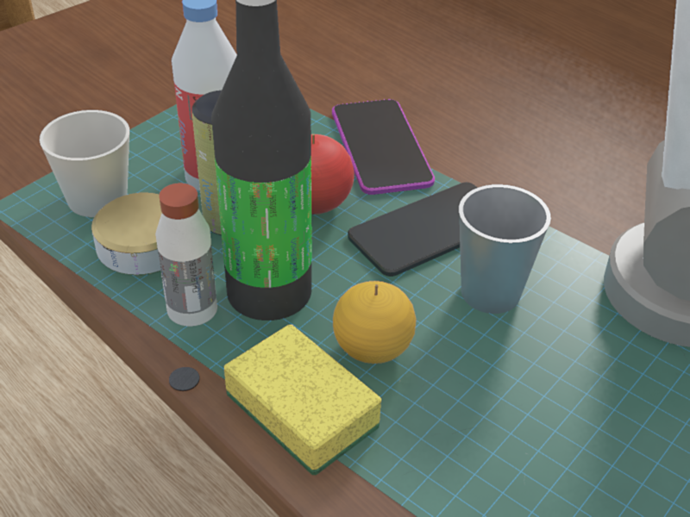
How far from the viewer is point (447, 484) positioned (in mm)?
693

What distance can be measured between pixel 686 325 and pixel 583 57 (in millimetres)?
488

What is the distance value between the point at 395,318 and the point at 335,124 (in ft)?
1.181

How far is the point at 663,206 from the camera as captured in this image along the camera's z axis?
29.31 inches

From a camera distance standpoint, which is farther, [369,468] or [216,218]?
[216,218]

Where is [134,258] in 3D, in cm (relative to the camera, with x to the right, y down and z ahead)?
(-18.6, 0.0, 83.3)

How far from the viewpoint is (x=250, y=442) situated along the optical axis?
2.355ft

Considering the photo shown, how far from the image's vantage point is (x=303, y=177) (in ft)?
2.398

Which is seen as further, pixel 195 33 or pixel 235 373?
pixel 195 33

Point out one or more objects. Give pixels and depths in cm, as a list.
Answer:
- phone (412,232): 89.3 cm
- coin (184,379): 76.0 cm

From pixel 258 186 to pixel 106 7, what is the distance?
2.084 ft

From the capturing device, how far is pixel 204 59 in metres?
0.850

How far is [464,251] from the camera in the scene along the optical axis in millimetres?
795

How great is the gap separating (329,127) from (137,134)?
8.19 inches

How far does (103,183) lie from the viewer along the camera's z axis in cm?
88.3

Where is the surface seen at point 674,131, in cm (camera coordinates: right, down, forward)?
(25.3, -9.8, 72.3)

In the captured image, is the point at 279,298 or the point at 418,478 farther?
the point at 279,298

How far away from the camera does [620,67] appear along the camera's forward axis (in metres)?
1.145
